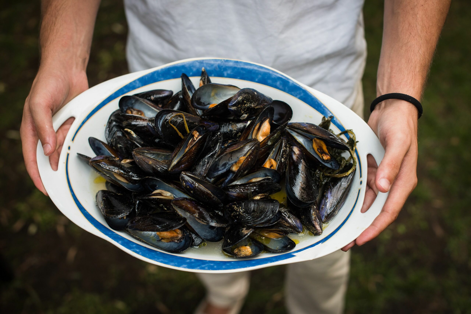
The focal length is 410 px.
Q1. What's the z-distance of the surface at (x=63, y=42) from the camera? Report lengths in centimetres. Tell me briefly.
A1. The surface at (x=63, y=42) sits 57.0 cm from the camera.

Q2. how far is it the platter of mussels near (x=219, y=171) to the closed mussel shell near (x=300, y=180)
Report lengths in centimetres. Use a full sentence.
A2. The distance separating the platter of mussels near (x=219, y=171) and the closed mussel shell near (x=300, y=180) is roughly 9.4 cm.

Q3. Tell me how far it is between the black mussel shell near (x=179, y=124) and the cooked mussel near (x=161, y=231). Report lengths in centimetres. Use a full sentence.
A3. The 3D distance between the black mussel shell near (x=179, y=124) and the cooked mussel near (x=161, y=231) comes to 12.8 cm.

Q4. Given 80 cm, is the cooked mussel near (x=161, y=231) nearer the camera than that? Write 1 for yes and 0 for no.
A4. 1

